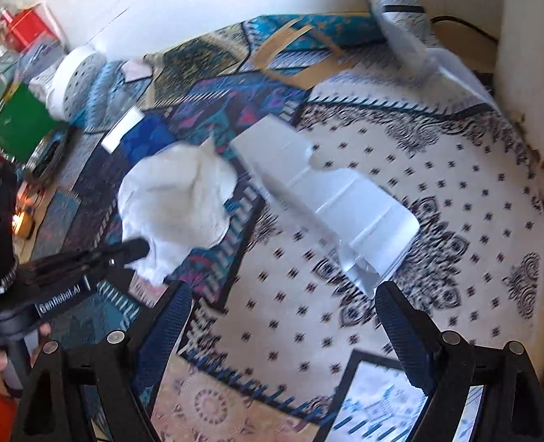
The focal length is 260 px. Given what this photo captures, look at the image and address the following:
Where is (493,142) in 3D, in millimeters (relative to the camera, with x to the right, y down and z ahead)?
(170, -60, 135)

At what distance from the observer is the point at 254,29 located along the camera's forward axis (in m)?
0.29

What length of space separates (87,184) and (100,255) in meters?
0.28

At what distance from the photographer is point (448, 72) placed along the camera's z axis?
119 millimetres

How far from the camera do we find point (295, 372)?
14.1cm

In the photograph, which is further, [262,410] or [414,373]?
[262,410]

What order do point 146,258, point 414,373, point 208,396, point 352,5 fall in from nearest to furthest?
point 414,373
point 208,396
point 146,258
point 352,5

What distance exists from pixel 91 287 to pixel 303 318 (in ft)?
0.44

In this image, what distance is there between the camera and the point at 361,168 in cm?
18.4

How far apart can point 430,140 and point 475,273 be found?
111 millimetres

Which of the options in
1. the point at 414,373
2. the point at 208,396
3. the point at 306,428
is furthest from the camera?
the point at 208,396

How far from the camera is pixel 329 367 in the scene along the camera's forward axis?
0.14 metres

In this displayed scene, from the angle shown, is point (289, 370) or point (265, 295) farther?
point (265, 295)

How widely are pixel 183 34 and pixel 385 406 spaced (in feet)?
1.75

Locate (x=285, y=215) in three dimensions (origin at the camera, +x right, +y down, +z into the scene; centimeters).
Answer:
(1.0, -0.4, 19.0)

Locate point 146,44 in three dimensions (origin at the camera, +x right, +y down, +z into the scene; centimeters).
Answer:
(-25.1, -34.4, 36.8)

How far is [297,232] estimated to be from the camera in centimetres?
18.1

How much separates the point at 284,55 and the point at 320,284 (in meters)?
0.29

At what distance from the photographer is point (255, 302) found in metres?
0.17

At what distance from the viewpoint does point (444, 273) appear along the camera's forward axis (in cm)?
13.3

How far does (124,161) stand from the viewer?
31.8 cm

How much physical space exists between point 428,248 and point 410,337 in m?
0.09

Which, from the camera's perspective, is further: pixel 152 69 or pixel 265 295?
pixel 152 69
